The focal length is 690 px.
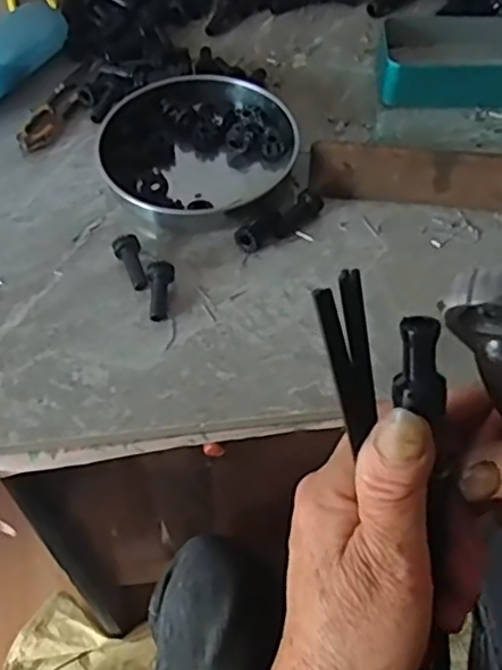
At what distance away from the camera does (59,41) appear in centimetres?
59.6

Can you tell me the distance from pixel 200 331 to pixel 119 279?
2.76 inches

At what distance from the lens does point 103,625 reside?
99.2cm

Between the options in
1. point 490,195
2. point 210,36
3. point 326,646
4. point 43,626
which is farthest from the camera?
point 43,626

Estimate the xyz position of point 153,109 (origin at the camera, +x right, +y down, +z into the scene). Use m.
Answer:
(-0.077, -0.178, 0.543)

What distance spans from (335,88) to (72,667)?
0.924 m

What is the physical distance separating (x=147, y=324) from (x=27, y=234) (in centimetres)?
11.9

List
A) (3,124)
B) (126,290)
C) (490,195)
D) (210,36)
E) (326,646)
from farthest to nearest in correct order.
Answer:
(210,36) → (3,124) → (490,195) → (126,290) → (326,646)

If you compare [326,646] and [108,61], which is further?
[108,61]

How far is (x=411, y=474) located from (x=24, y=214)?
1.175 ft

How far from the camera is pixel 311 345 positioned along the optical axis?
0.423 metres

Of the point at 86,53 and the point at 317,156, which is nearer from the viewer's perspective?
the point at 317,156

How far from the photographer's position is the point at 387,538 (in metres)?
0.237

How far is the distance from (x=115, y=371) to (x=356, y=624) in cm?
22.3

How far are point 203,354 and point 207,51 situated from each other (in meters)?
0.310

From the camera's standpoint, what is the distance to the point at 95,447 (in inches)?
15.43

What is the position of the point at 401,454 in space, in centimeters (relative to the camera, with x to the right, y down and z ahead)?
(5.0, 4.0, 23.3)

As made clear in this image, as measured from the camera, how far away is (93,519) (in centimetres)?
105.6

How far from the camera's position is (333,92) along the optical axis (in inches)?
22.50

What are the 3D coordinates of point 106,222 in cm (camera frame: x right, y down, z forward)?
(-10.3, -8.0, 48.5)

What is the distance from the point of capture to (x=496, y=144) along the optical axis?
0.529 meters

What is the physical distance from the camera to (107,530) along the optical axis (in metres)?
1.052

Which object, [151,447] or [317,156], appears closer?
[151,447]
